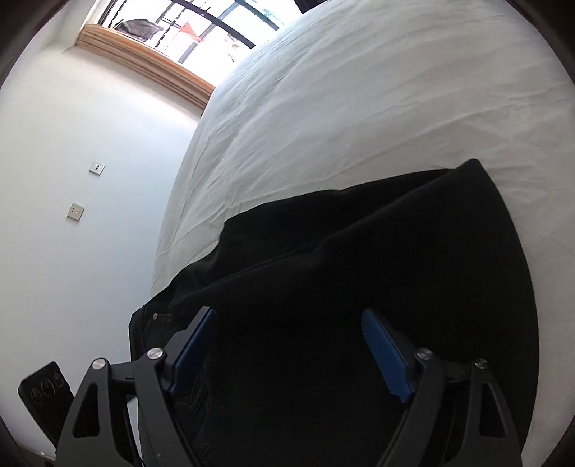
Between point (201, 71) and point (208, 179), the lens is nearest to point (208, 179).
Measured from the camera, the closer of point (316, 365) and point (136, 274) is point (316, 365).
Point (145, 109) has a depth from the camera of 118.9 cm.
Between point (316, 365) and point (154, 94), the distance is 216.4 cm.
